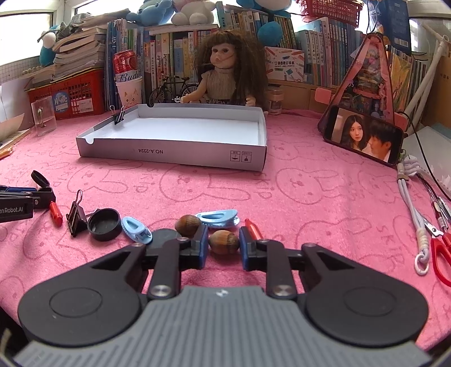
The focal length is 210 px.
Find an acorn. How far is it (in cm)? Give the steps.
Pixel: (224, 242)
Edges: (223, 229), (223, 255)
Apparent size = 255 - 229 = 26 px
Real size ~ 1.8 cm
Depth = focal length * real size / apparent size = 210 * 1.8 / 26 = 14.5 cm
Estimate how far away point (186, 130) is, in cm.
38.9
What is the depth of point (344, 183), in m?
0.250
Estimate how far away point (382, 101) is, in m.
0.316
